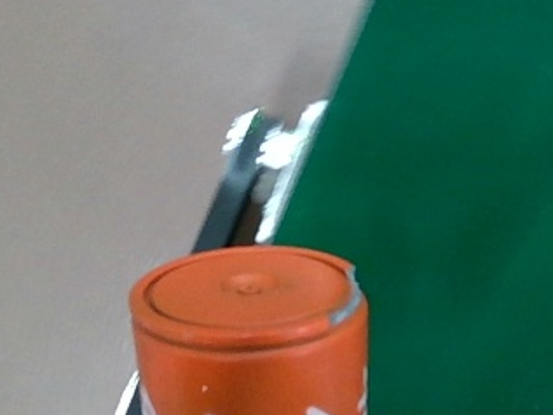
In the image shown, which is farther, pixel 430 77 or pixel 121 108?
pixel 121 108

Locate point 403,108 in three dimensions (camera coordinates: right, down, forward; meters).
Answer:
(0.038, -0.029, 0.202)

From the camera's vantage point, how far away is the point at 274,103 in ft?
0.904

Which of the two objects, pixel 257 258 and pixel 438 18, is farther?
pixel 438 18

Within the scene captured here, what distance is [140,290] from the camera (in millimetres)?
135

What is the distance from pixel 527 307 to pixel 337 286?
105 millimetres

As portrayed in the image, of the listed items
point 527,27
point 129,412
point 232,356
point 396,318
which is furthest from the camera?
point 129,412

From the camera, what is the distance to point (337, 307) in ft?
0.397

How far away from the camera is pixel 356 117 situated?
0.671 ft

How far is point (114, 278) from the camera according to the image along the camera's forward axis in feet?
0.987

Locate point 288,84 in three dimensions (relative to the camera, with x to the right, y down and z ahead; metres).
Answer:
(0.005, -0.049, 0.273)

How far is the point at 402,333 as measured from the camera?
0.713 feet

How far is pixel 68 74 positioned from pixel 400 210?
156 millimetres

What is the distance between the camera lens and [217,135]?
28.2cm

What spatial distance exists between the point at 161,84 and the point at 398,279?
5.16 inches

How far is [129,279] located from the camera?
300 millimetres

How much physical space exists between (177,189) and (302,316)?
179 millimetres
